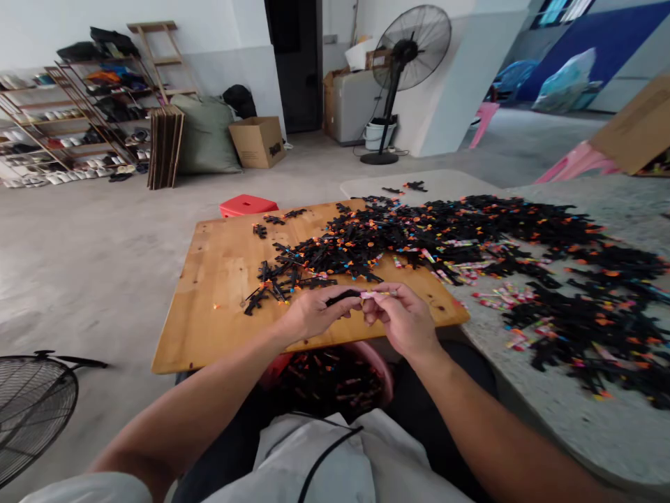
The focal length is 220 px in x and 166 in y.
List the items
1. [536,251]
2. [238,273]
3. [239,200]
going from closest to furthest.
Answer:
[238,273] < [536,251] < [239,200]

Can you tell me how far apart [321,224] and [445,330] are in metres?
0.529

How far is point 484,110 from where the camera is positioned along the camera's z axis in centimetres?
253.4

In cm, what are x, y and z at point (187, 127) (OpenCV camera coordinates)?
(-162.5, -183.3, 226.5)

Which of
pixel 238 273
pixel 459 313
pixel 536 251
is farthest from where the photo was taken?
pixel 536 251

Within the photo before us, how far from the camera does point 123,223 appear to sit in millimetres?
1671

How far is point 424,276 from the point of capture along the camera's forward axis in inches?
24.51

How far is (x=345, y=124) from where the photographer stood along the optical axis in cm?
305.5

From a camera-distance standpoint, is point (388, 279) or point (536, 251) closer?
point (388, 279)

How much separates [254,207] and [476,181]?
1.129 m

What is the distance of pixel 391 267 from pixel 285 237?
1.170 ft

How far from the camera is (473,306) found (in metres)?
0.562

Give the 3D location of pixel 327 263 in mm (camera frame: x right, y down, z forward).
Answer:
(-22, 45, 606)

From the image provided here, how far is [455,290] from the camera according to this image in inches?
23.64

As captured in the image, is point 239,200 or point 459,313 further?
point 239,200

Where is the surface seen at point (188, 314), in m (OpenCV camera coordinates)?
(-0.369, 0.209, 0.505)

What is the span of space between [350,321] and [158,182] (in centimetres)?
285.4

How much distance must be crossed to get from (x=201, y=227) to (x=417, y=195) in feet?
2.972

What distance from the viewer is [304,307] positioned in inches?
12.36

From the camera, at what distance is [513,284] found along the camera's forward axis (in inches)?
24.84

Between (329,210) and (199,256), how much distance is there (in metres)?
0.519

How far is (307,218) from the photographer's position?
82.5 cm
